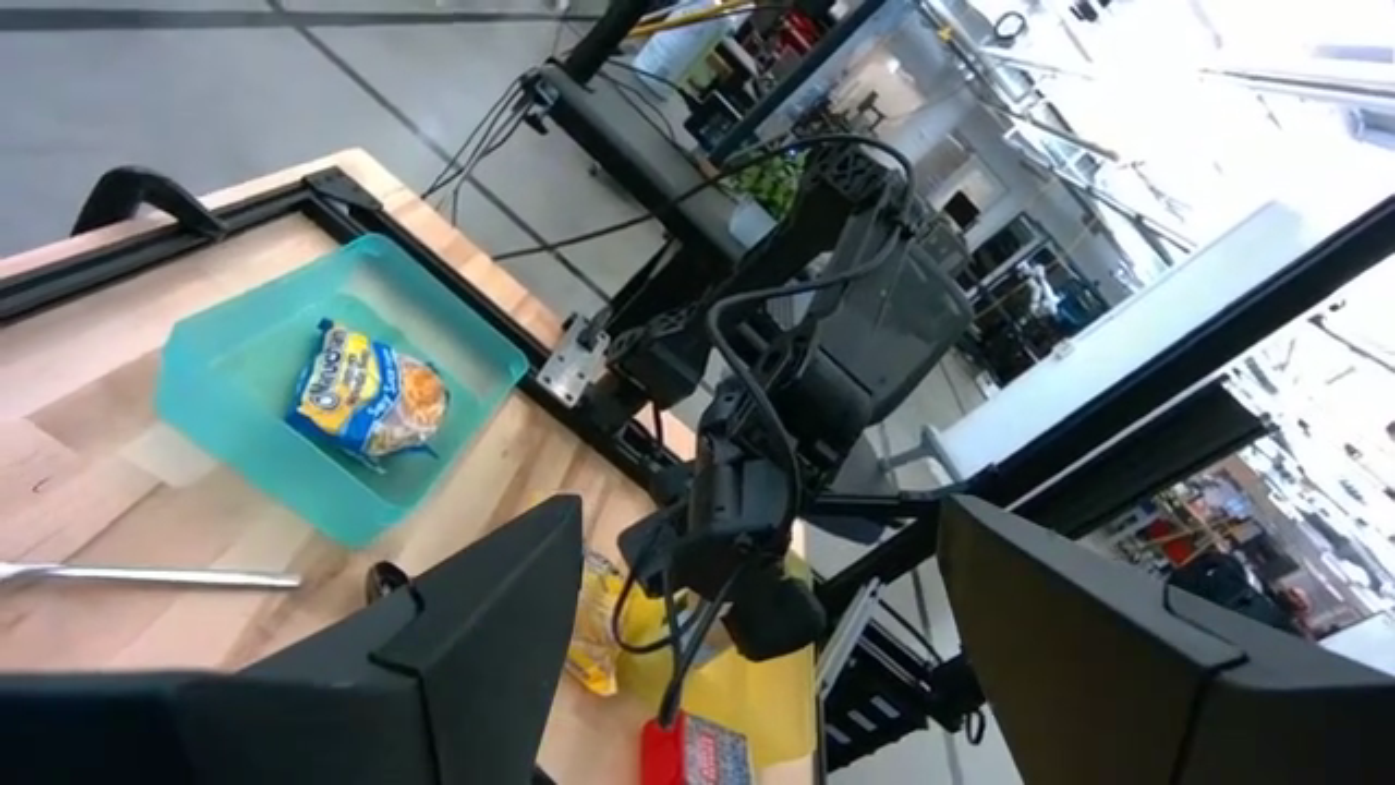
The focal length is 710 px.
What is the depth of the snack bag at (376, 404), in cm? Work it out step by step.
Actual size ≈ 10.6 cm
Opposite edges: (304, 371), (435, 431)
Size in pixels = √((435 - 304)² + (431 - 371)²) = 144 px
Depth = focal length · actual size / size in pixels = 710 · 10.6 / 144 = 52.3 cm
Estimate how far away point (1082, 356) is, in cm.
417.9
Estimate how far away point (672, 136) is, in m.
1.28
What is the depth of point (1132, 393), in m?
0.69
